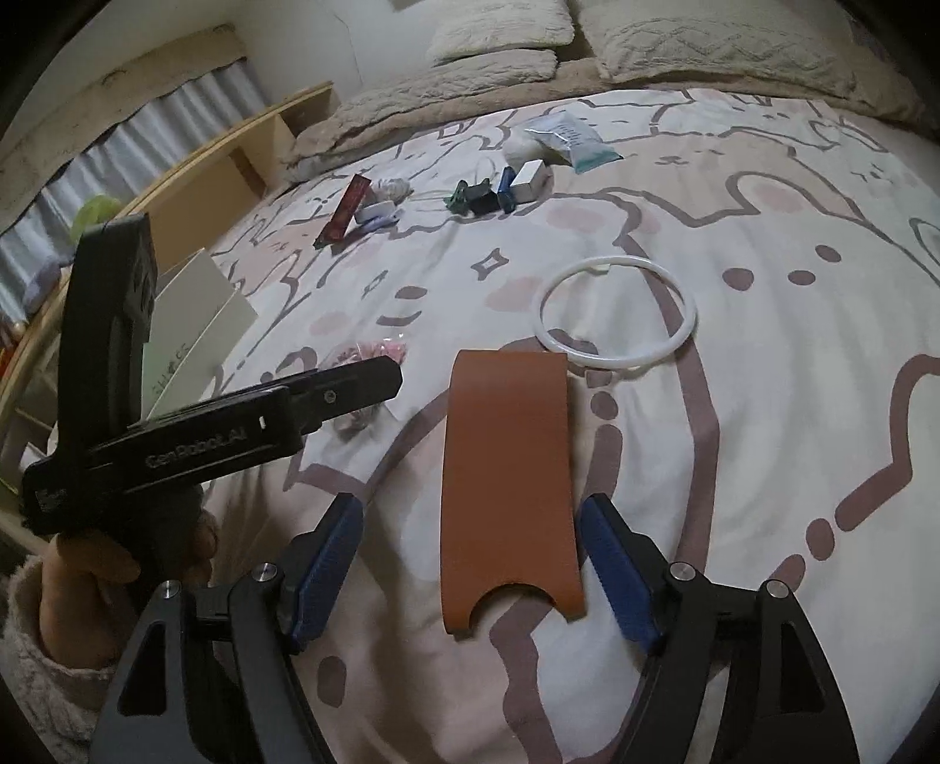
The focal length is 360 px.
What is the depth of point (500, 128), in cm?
47.6
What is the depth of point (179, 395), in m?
0.29
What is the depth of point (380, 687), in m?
0.10
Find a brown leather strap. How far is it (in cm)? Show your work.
Pixel: (507, 523)
Edges: (442, 493), (570, 483)
Size in the image = √((570 − 442)² + (493 − 483)²) = 128 px
True size ≈ 4.2 cm
Depth = focal length × true size ÷ size in the image = 360 × 4.2 ÷ 128 = 11.8 cm
